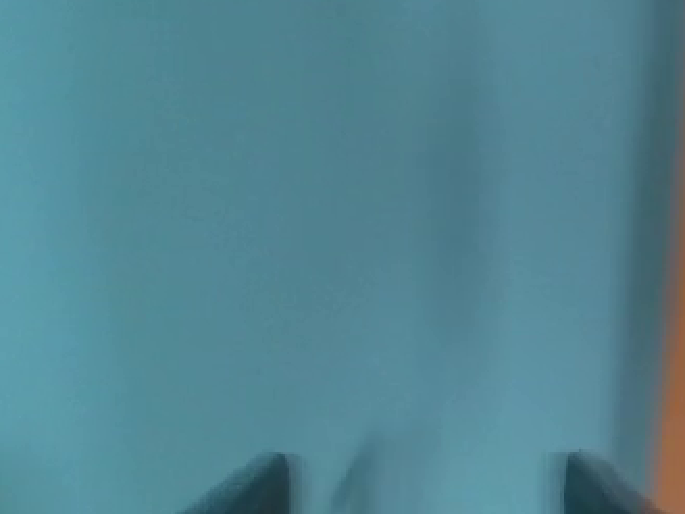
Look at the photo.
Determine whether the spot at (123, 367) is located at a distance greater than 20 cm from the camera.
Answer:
yes
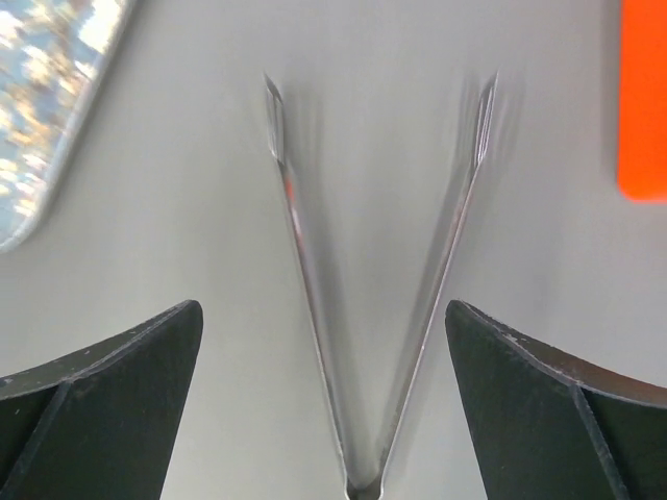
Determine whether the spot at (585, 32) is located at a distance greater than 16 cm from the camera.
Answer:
yes
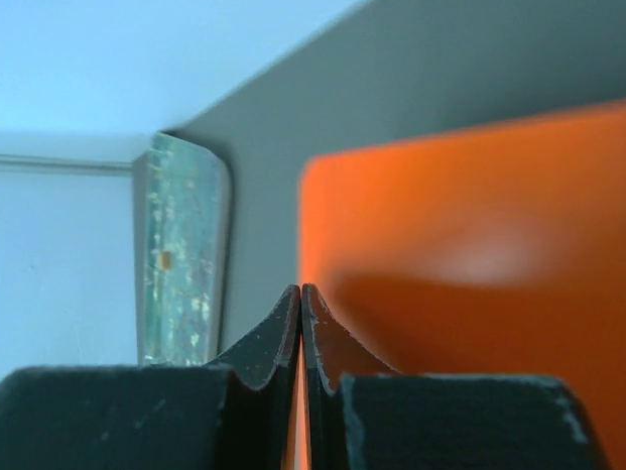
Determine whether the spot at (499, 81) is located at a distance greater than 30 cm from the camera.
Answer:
no
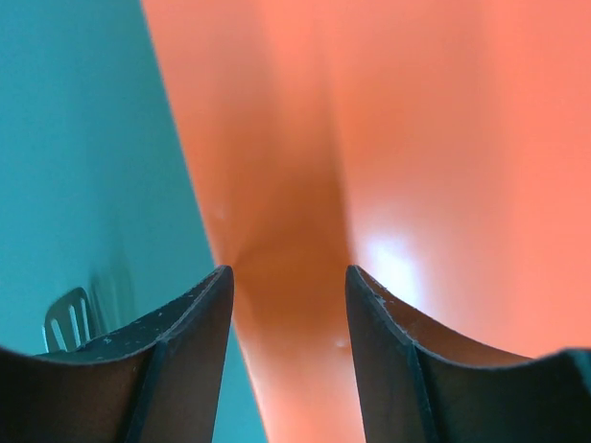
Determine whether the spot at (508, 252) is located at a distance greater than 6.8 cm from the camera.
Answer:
yes
